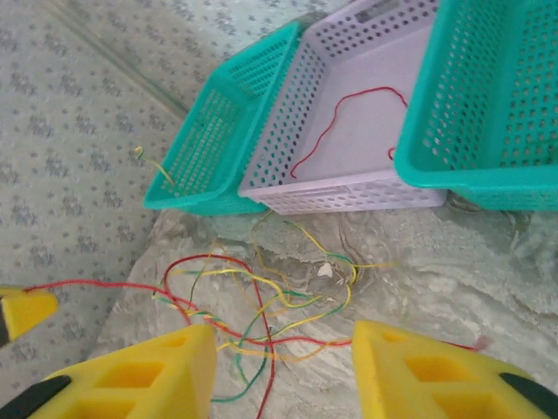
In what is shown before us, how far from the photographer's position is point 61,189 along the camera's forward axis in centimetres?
71.6

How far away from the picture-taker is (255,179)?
18.73 inches

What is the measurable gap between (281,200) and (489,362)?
1.254ft

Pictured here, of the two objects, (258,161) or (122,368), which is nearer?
(122,368)

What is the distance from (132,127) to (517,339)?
0.848 m

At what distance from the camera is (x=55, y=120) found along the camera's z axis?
28.19 inches

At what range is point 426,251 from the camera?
33.2 centimetres

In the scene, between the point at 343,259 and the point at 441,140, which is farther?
the point at 343,259

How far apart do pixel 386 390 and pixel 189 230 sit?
0.634m

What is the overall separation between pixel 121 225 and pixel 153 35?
431 millimetres

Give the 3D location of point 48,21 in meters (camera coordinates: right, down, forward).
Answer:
(-0.493, -0.401, 0.717)

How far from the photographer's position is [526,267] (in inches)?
10.66

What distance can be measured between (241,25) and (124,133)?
390 millimetres

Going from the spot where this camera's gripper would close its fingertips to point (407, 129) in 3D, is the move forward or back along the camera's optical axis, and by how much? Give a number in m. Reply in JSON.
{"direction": "forward", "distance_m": 0.190}

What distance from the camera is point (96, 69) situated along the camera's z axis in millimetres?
780

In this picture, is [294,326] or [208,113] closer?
[294,326]

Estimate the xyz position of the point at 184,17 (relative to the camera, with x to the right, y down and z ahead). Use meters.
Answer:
(-0.186, -0.373, 0.657)

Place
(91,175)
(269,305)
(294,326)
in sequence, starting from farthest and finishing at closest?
(91,175) > (269,305) > (294,326)

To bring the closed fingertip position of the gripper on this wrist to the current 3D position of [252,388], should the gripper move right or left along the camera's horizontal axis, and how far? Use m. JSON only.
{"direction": "left", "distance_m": 0.033}

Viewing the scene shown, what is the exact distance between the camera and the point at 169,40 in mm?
724

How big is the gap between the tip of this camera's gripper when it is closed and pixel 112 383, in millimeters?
43

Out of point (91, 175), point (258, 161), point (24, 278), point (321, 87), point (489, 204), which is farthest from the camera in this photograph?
point (91, 175)

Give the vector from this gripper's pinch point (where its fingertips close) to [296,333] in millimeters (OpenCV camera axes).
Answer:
(17, 105, 291)

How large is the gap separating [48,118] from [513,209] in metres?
0.826

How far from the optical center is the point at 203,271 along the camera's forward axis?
1.856 ft

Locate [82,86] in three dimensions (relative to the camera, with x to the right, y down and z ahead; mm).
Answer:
(-444, -276, 757)

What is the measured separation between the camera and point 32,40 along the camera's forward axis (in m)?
0.695
